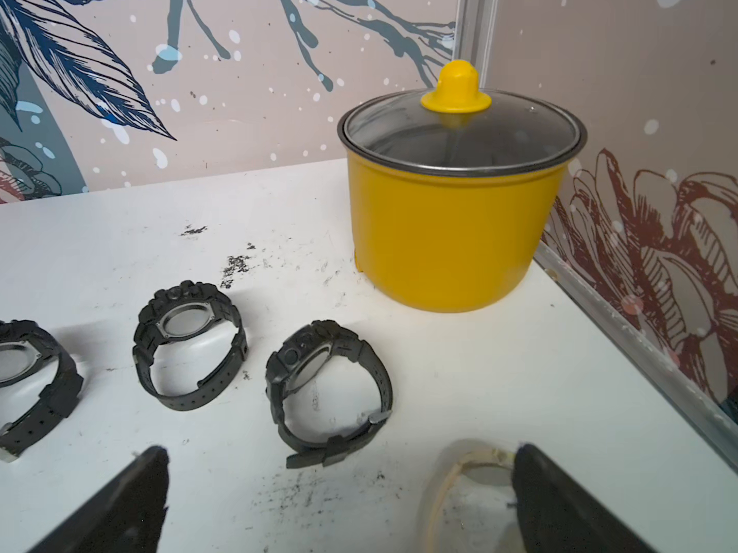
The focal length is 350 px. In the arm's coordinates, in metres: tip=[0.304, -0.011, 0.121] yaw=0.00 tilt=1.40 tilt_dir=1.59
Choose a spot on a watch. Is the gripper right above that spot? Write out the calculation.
Watch: pixel (321, 340)
Going straight down, the gripper lands: below the image
Offset right in the image ≈ -0.017 m
Offset up in the image ≈ 0.095 m
Image right, in the arm's axes = (cos(yaw), sin(yaw)) = (cos(0.00), sin(0.00)) = (1.000, 0.000)
Image up, in the arm's axes = (-sin(yaw), cos(yaw)) = (0.000, 1.000)
Move = offset right × image right + offset up × image up = -0.017 × (1.000, 0.000) + 0.095 × (0.000, 1.000) = (-0.017, 0.095) m
Goal = tip + move = (0.304, -0.011) + (-0.017, 0.095) = (0.287, 0.084) m
Length of the move = √((-0.017)² + 0.095²) = 0.097 m
Lined up (within 0.02 m)? 0.097 ≥ 0.02, so no
